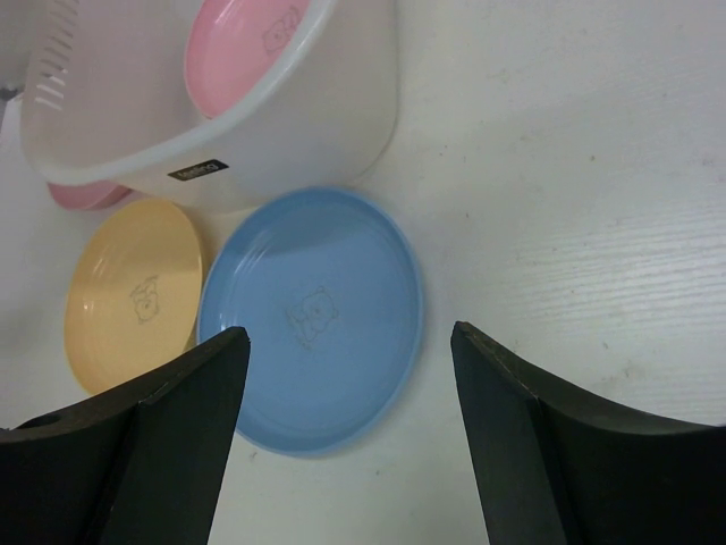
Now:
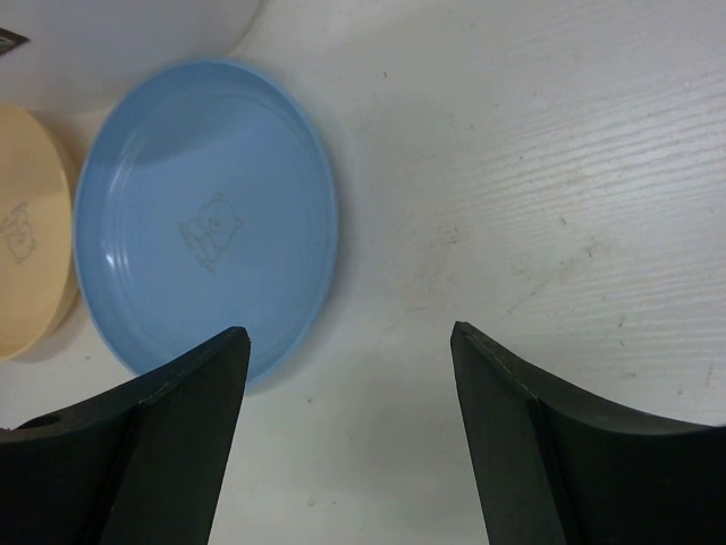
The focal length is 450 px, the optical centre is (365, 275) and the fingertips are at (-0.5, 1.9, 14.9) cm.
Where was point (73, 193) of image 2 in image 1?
[205, 274]
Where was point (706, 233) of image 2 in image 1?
[725, 369]
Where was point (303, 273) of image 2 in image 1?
[386, 360]
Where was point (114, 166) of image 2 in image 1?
[240, 256]
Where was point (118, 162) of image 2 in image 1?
[244, 253]
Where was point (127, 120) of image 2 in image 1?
[259, 224]
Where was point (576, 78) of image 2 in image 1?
[618, 236]
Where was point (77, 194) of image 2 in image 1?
[209, 276]
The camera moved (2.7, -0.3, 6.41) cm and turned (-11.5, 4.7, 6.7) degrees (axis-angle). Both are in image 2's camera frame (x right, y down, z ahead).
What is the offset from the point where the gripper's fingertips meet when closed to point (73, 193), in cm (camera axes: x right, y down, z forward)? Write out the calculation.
Same point in image 1: (205, 274)
Lens distortion: small
Corrected for the turn = (205, 274) rotated by (11.5, -4.7, -6.7) degrees = (154, 203)
Shift in x = 154 - 73 = 81 px
Pixels from centre = 154 - 365 = -211 px
Depth = (focal length * move right - pixels from centre * move ahead) / shift = (450 * 2.7 - (-211) * 6.41) / 81 = (1215 - (-1352.51)) / 81 = 2567.51 / 81 = 31.7 cm
Right of the camera: about -20.9 cm
Down from the camera: about -5.9 cm
Offset = (right, down, depth) - fingertips = (-20.9, -5.9, 31.7) - (-0.5, 1.9, 14.9) = (-20.4, -7.8, 16.8) cm
Between the fingers? no
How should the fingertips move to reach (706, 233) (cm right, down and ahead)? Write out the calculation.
Same point in image 1: (725, 369)
Lens distortion: small
Corrected for the turn = (725, 369) rotated by (11.5, -4.7, -6.7) degrees = (667, 237)
Shift in x = 667 - 706 = -39 px
Pixels from centre = 667 - 365 = 302 px
Depth = (focal length * move right - pixels from centre * move ahead) / shift = (450 * 2.7 - 302 * 6.41) / (-39) = (1215 - 1935.82) / (-39) = -720.82 / (-39) = 18.5 cm
Right of the camera: about 14.2 cm
Down from the camera: about -1.8 cm
Offset = (right, down, depth) - fingertips = (14.2, -1.8, 18.5) - (-0.5, 1.9, 14.9) = (14.7, -3.7, 3.6) cm
Between the fingers? no
